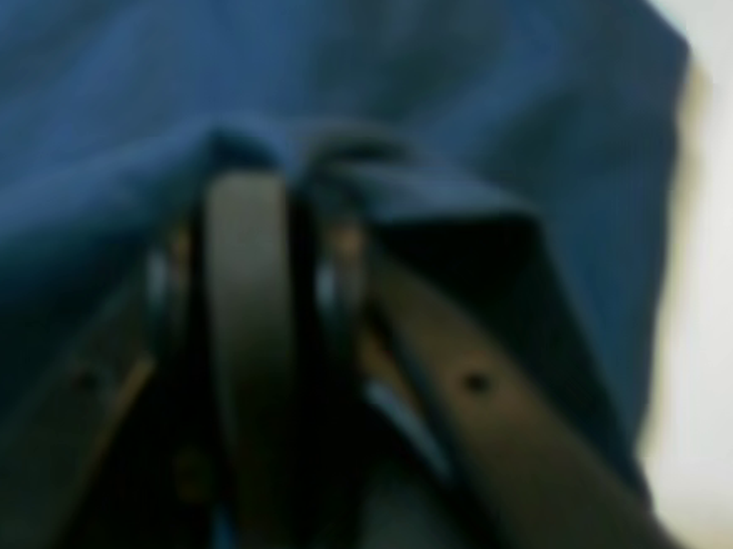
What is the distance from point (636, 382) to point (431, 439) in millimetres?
145

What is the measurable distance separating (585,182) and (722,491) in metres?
0.076

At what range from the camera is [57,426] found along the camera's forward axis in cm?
7.6

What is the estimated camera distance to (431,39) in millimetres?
209

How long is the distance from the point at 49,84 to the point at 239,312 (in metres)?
0.126

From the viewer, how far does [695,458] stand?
21.2cm

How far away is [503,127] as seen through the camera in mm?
202

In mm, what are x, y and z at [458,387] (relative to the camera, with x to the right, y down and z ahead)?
(8, 10, 82)

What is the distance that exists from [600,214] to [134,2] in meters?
0.114

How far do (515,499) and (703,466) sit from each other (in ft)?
0.521

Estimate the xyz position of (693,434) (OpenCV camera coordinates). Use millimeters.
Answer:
(74, 37, 214)

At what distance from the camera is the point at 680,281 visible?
0.224m

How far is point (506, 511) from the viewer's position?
6.8 centimetres

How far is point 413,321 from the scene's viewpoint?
9.1 cm

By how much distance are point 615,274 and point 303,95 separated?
7.9 cm

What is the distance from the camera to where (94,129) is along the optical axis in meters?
0.194

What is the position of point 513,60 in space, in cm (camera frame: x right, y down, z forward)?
(3.2, -4.8, 21.1)

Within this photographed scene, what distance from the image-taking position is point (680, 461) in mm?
211
